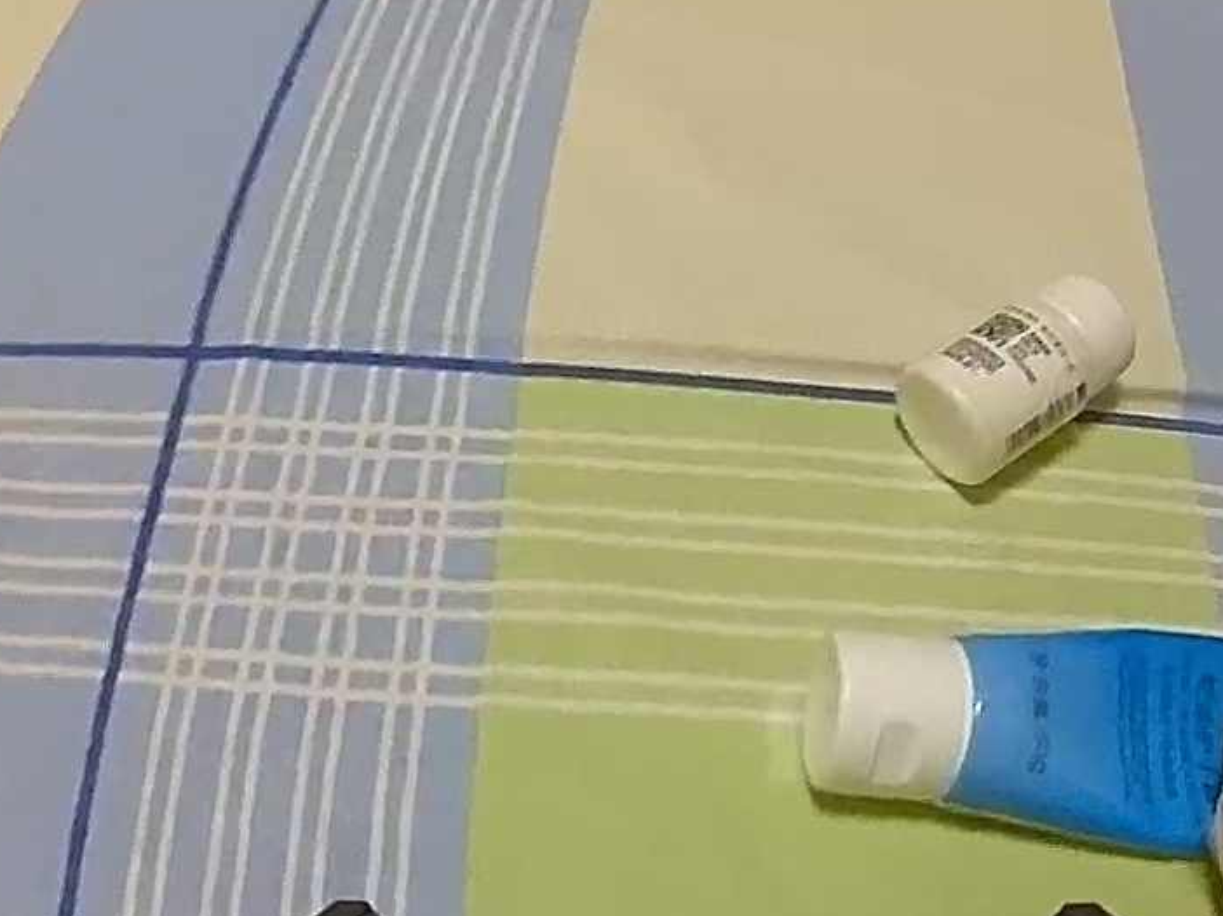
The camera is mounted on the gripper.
Sweeping your eyes across from the left edge, would the small white bottle at pixel (1018, 375) be seen after or before the midpoint?
Answer:
after
If the robot kept only the left half of the image, would the small white bottle at pixel (1018, 375) still be visible?
Answer:
no
